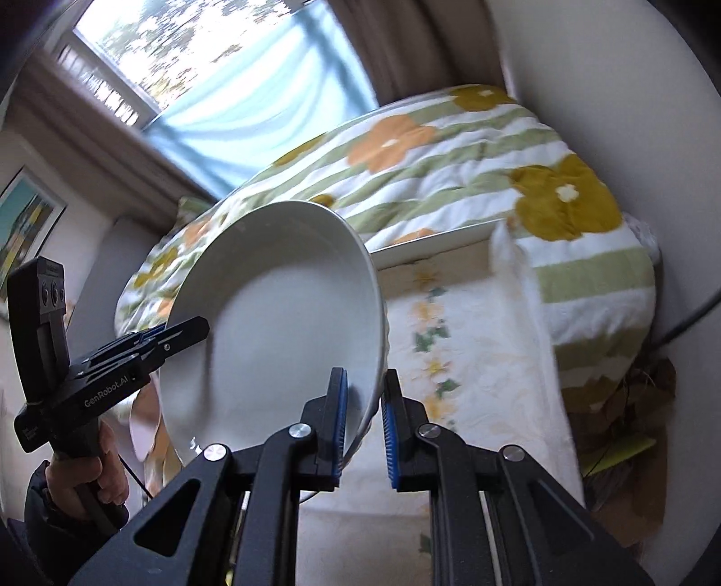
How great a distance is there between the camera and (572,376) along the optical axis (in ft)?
1.312

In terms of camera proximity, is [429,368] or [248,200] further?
[248,200]

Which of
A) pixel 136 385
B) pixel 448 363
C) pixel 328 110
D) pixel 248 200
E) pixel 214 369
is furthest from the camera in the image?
pixel 328 110

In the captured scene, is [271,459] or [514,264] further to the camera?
[514,264]

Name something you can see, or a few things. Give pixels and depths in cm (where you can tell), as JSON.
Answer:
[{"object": "quilted blanket", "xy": [451, 180], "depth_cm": 59.2}, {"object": "window", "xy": [180, 50]}, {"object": "white floral cloth", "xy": [473, 343], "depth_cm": 23.6}]

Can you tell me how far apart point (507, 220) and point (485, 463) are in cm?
51.8

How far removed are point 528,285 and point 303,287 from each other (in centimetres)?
16.3

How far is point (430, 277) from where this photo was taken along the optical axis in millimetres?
284

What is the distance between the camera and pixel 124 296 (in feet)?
3.194

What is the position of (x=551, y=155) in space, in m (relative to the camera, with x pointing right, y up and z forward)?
(0.456, 0.365, 0.473)

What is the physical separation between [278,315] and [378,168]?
0.687 m

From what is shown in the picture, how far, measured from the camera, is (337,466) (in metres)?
0.067

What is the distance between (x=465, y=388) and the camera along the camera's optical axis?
222 millimetres

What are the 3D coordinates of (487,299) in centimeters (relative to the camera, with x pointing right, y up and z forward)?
(12.1, 0.7, 24.6)

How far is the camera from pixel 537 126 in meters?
0.518

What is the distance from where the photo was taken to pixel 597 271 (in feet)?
1.122

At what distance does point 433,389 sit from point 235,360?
16.7 cm

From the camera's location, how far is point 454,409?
0.714ft
